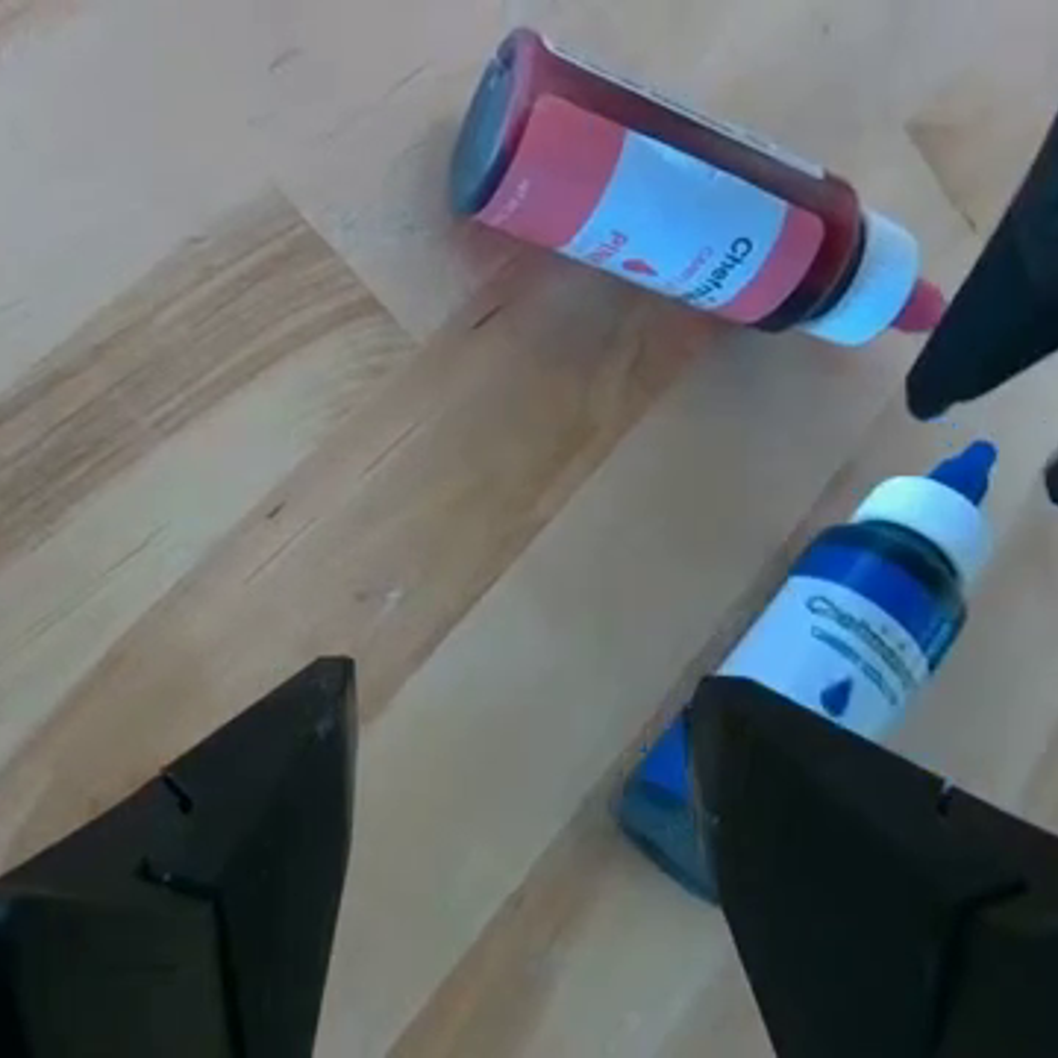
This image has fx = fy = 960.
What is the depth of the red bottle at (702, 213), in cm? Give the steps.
Physical size ≈ 3.3 cm
Edge pixels: (670, 296), (736, 129)
Size in pixels = √((736 - 670)² + (296 - 129)²) = 180 px
Distance from the camera = focal length · physical size / size in pixels = 960 · 3.3 / 180 = 17.6 cm
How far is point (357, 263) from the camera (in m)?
0.185
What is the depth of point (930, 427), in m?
0.235
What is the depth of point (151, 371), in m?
0.169
